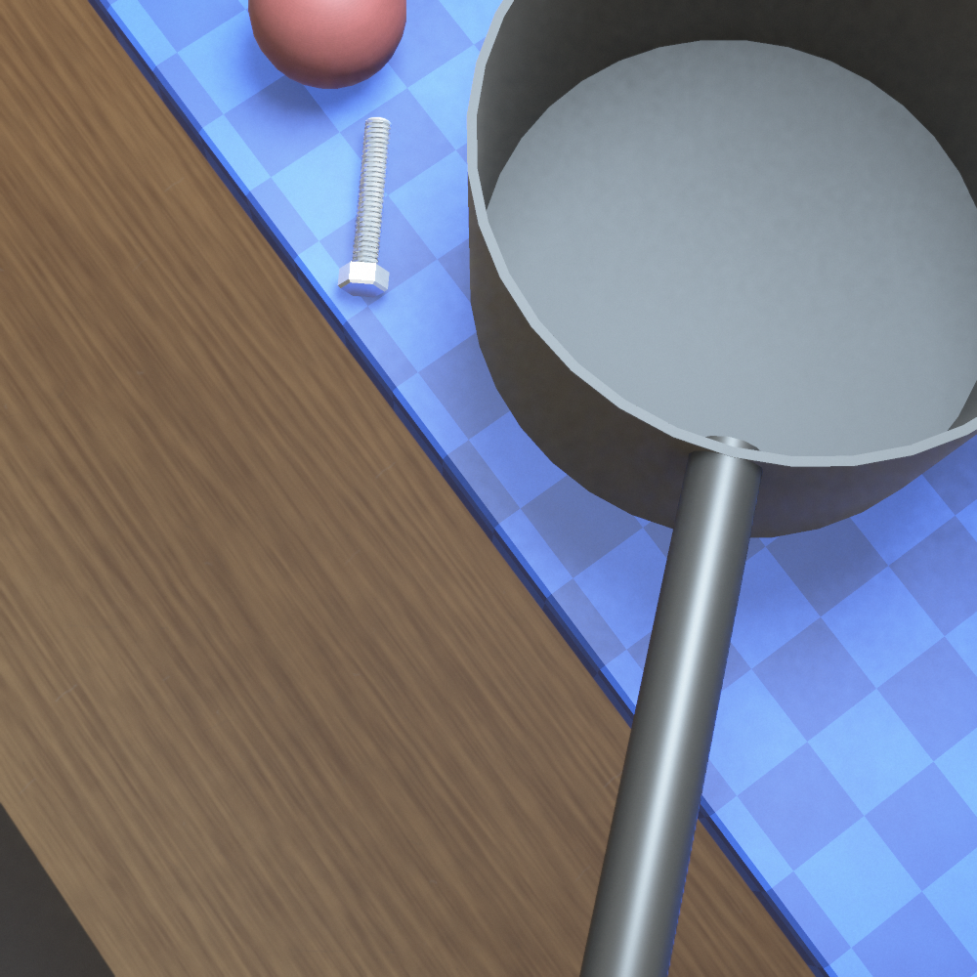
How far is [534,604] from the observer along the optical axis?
1338mm

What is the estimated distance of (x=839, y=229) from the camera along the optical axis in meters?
0.602

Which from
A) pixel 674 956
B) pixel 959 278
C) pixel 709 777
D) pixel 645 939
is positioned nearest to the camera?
pixel 645 939

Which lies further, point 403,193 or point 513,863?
point 513,863

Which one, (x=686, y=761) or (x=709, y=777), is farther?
(x=709, y=777)

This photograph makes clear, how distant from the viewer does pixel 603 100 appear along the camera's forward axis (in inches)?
24.06

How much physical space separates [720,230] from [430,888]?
2.644 ft

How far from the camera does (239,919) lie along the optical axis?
4.180ft

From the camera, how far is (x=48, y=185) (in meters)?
1.410

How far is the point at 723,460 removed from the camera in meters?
0.465

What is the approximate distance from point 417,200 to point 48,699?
0.823 m

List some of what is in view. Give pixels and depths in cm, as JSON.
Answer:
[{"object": "bolt", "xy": [369, 215], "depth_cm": 59.0}]

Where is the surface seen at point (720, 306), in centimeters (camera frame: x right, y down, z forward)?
(8.4, -6.6, 59.4)

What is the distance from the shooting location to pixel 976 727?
565 millimetres

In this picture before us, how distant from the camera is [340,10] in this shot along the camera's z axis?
0.564 m

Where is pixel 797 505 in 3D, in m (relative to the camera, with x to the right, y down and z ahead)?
(0.098, 0.005, 0.522)

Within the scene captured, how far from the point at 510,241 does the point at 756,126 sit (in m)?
0.103

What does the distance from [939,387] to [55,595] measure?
2.978 feet
